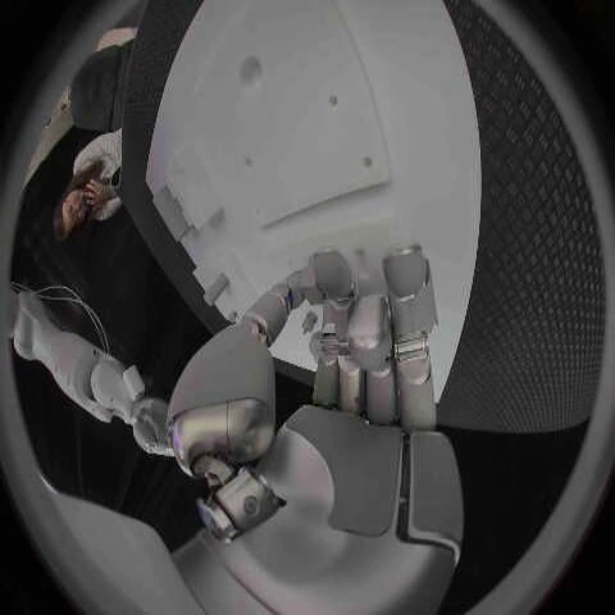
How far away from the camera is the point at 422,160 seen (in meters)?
0.068

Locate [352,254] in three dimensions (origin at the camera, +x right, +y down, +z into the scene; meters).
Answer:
(0.029, -0.030, 0.118)

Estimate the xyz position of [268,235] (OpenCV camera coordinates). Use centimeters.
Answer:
(-3.8, -5.2, 15.1)

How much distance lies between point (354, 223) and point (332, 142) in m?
0.043

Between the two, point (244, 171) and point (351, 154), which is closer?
point (351, 154)

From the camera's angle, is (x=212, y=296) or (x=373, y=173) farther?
(x=212, y=296)

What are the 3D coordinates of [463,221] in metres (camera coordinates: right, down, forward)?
(0.087, -0.040, 0.074)

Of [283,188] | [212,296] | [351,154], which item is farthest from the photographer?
[212,296]

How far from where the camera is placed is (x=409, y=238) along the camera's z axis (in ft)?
0.323

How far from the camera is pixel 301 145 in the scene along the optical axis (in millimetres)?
87

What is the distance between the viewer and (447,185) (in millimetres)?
68

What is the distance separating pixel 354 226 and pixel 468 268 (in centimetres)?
8.1

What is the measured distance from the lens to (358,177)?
8.5cm

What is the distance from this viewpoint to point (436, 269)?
0.101 metres

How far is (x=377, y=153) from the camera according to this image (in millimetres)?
73

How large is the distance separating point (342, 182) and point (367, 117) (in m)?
0.033

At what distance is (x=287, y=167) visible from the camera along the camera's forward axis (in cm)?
10.0

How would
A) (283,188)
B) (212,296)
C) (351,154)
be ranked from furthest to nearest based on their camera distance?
(212,296) > (283,188) > (351,154)

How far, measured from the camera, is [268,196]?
12.1cm

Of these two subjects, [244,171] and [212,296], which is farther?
[212,296]

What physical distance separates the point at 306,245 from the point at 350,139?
0.231 feet
